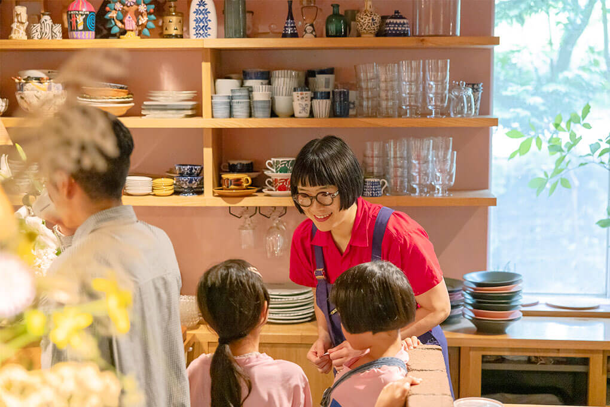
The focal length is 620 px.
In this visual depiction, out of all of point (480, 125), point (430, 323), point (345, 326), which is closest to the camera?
point (345, 326)

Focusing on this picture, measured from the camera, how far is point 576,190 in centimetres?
313

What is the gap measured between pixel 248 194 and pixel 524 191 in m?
1.42

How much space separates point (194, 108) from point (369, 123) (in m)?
0.79

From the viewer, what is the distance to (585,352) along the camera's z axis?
2594 millimetres

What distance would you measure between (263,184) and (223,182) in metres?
0.31

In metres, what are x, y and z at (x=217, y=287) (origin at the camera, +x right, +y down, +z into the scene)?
(-0.19, 0.19, 1.38)

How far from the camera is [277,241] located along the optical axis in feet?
9.15

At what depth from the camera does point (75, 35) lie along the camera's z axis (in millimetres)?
2682

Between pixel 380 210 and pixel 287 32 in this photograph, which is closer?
pixel 380 210

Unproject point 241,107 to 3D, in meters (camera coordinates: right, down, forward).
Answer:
(-0.28, -0.42, 2.70)

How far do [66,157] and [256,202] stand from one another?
240 cm

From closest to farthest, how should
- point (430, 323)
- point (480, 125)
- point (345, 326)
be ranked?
point (345, 326), point (430, 323), point (480, 125)

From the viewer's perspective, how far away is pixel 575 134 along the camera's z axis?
307 cm

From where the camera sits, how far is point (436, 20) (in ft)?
8.82

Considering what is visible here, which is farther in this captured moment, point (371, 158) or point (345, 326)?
point (371, 158)

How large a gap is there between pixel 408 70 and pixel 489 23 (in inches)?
24.1

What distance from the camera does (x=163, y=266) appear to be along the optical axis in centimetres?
42

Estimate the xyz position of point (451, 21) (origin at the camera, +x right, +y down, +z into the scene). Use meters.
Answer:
(0.63, -0.78, 2.68)

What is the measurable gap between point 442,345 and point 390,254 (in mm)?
374

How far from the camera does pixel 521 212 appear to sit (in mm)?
3160

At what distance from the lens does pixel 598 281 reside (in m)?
3.14

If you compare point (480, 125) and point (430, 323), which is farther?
point (480, 125)
